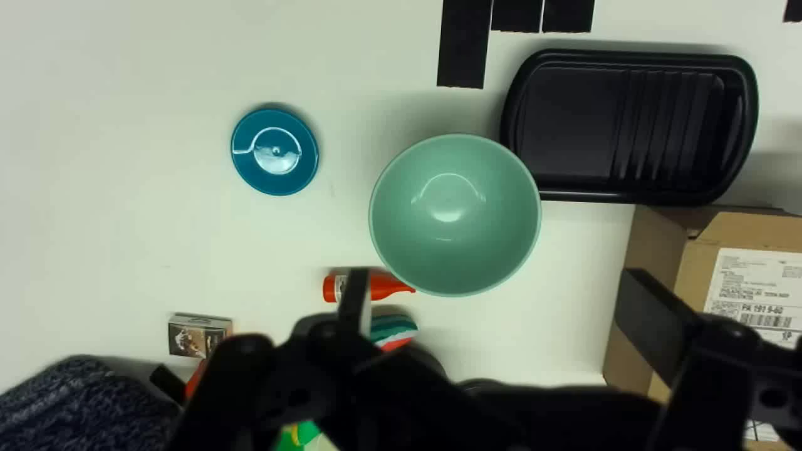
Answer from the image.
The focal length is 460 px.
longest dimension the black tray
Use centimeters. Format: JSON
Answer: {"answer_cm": 25.8}
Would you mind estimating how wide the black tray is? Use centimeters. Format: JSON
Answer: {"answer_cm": 15.6}
